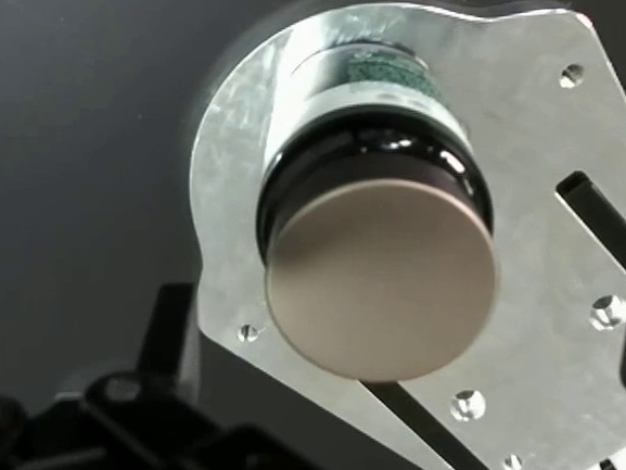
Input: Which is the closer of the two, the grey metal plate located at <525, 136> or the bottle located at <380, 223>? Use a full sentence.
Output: Of the grey metal plate located at <525, 136> and the bottle located at <380, 223>, the one in front from the camera's view is the bottle.
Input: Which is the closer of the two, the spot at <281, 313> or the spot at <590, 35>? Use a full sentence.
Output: Of the spot at <281, 313> and the spot at <590, 35>, the one in front from the camera's view is the spot at <281, 313>.
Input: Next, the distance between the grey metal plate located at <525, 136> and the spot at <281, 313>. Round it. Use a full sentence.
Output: The vector from the grey metal plate located at <525, 136> to the spot at <281, 313> has a length of 0.14 m.
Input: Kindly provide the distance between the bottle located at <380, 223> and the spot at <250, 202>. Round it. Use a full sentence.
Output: A string stretched from the bottle located at <380, 223> to the spot at <250, 202> would measure 0.13 m.
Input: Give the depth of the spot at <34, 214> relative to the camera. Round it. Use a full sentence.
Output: From the viewpoint of this photo, the spot at <34, 214> is 0.33 m away.
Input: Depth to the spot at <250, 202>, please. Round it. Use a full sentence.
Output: The z-distance from the camera to the spot at <250, 202> is 0.31 m.
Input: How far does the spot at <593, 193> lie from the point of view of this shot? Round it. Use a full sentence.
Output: The range from the camera to the spot at <593, 193> is 0.30 m.
